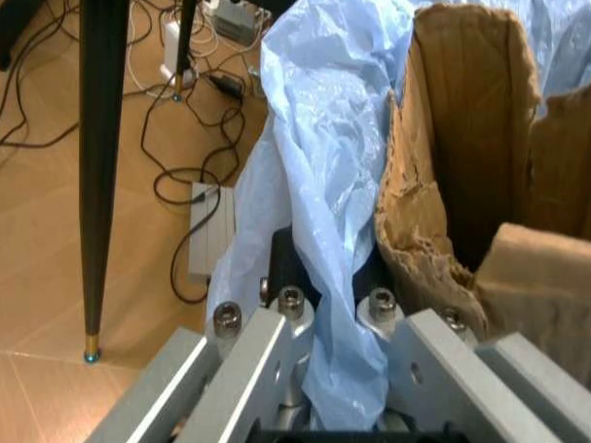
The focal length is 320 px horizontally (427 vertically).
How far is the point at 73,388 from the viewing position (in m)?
0.684

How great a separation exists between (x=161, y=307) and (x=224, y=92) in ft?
2.465

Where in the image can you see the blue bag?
(323, 231)

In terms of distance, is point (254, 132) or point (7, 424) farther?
point (254, 132)

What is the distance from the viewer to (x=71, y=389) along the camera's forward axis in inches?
26.89

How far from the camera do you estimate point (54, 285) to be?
0.763 m

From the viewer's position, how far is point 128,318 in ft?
2.582

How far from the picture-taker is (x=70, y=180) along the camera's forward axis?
2.954 feet

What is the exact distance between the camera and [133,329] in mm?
781

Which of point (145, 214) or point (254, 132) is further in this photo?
point (254, 132)

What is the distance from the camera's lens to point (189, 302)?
85.8 cm

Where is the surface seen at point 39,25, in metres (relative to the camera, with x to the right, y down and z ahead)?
(-0.920, -0.528, 1.116)

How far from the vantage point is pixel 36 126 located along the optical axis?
3.082ft

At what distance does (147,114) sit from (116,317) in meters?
0.577

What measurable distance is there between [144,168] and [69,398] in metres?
0.531

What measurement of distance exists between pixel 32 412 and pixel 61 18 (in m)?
1.069

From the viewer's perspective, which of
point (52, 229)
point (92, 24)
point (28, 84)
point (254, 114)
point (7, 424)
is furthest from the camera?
point (254, 114)

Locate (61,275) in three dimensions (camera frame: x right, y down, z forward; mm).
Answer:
(-590, 101, 781)
